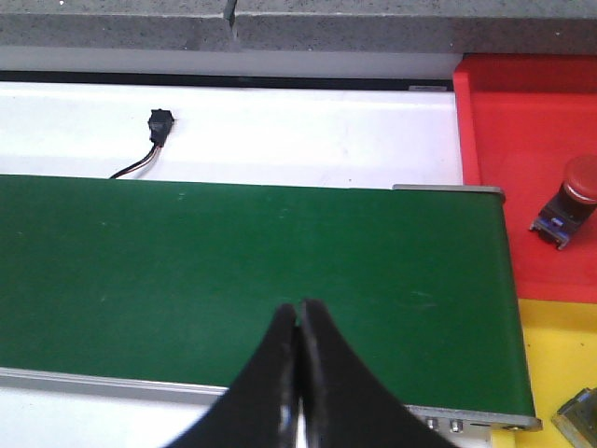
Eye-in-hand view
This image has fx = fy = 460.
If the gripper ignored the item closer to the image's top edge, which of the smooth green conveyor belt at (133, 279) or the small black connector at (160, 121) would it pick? the smooth green conveyor belt
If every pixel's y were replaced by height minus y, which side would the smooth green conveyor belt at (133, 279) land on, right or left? left
